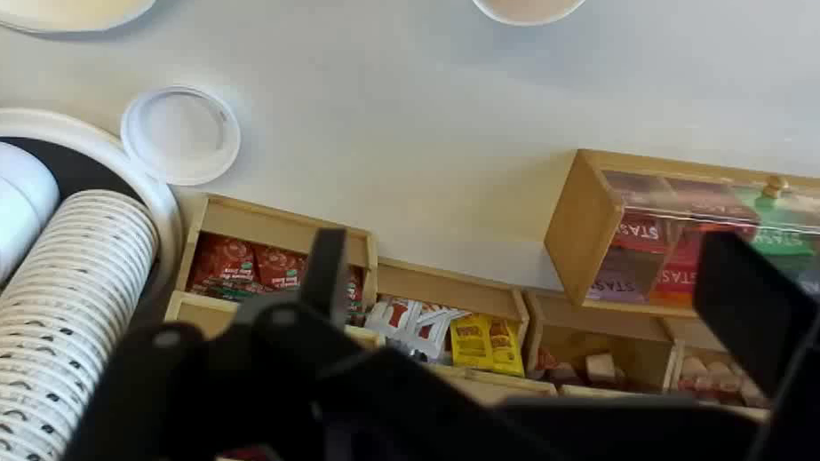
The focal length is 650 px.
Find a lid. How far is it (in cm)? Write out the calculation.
Pixel: (178, 121)
Edge pixels: (126, 110), (233, 159)
Apparent size = √((233 − 126)² + (159 − 110)²) = 118 px
True size ≈ 9.1 cm
Depth = focal length × true size / apparent size = 650 × 9.1 / 118 = 50.1 cm
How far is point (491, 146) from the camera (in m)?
0.585
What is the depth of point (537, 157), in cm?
59.6
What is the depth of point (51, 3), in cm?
47.6
